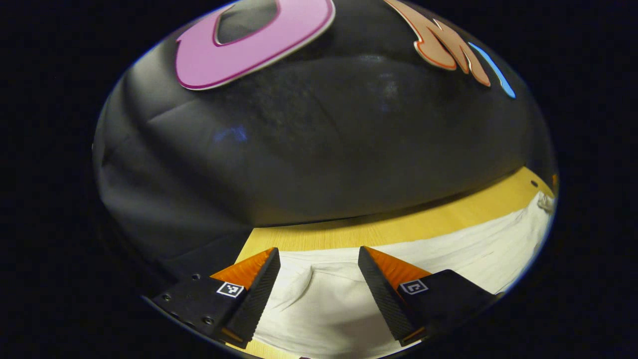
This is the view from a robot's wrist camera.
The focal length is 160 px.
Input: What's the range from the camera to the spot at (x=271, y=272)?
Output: 0.111 m
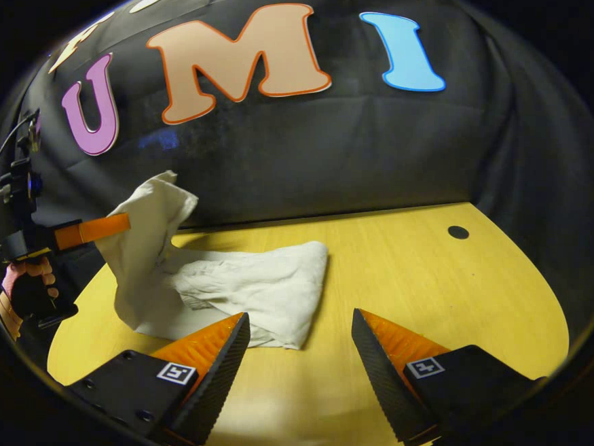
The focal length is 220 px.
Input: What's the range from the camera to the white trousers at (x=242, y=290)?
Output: 0.292 m
